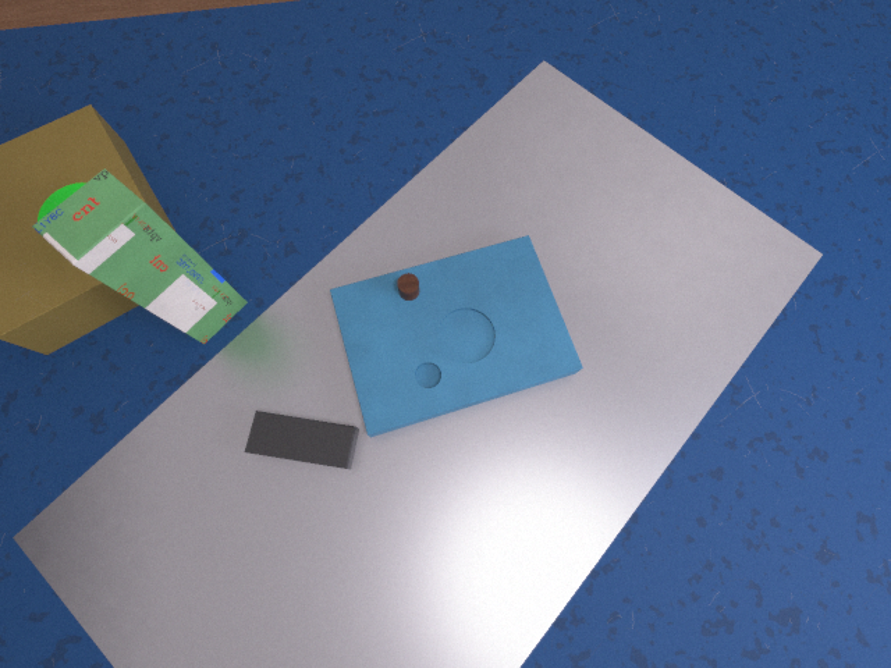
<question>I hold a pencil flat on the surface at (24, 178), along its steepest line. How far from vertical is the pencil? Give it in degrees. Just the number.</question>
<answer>90</answer>
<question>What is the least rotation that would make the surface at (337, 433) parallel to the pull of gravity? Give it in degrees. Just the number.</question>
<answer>89</answer>
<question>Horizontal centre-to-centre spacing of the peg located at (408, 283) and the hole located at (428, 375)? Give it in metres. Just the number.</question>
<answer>0.06</answer>
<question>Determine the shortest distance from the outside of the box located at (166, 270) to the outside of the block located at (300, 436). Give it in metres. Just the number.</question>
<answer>0.07</answer>
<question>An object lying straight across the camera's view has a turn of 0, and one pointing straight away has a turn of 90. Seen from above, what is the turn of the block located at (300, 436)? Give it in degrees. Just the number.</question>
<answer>9</answer>
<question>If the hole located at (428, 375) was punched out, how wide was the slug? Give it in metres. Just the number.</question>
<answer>0.02</answer>
